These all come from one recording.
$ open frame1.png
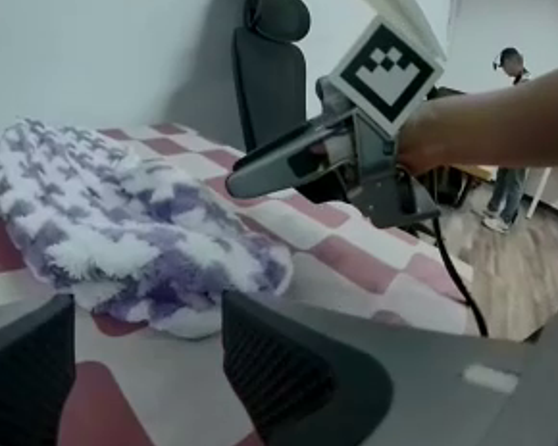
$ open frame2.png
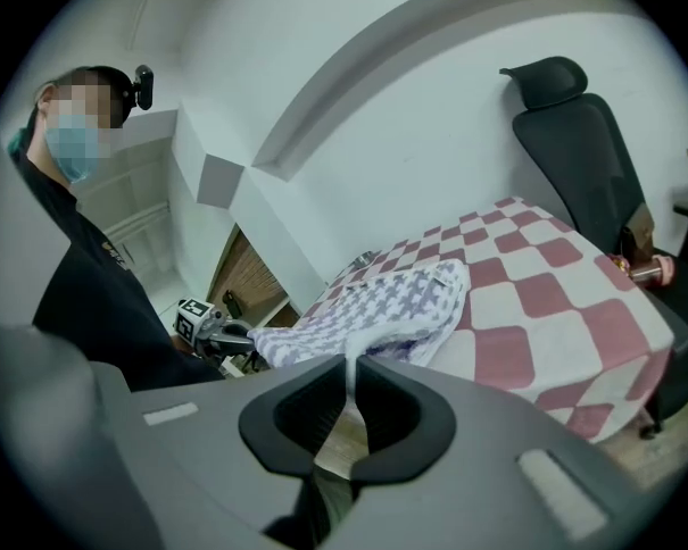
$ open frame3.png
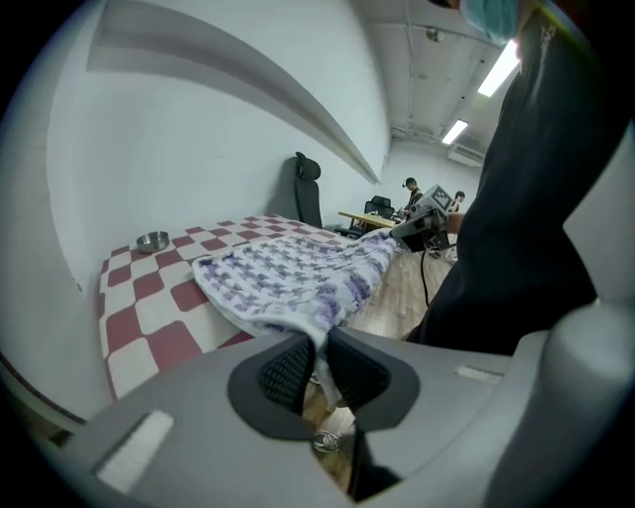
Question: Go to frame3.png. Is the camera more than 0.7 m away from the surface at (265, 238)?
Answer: no

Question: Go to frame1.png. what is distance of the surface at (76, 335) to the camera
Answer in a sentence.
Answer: The surface at (76, 335) sits 0.153 m from the camera.

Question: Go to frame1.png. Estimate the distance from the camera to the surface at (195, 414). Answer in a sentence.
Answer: Looking through the camera, the surface at (195, 414) is about 0.149 m away.

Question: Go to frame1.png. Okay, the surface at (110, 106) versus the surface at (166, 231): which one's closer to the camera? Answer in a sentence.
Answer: When the surface at (110, 106) and the surface at (166, 231) are compared by distance to the camera, the closer is the surface at (166, 231).

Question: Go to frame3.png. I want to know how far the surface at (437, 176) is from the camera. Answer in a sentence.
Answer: The depth of the surface at (437, 176) is 3.146 m.

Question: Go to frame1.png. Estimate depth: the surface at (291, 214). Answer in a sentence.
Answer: The camera sees the surface at (291, 214) at a depth of 0.374 m.

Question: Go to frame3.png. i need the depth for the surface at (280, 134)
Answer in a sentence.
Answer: The surface at (280, 134) has a depth from the camera of 0.707 m.

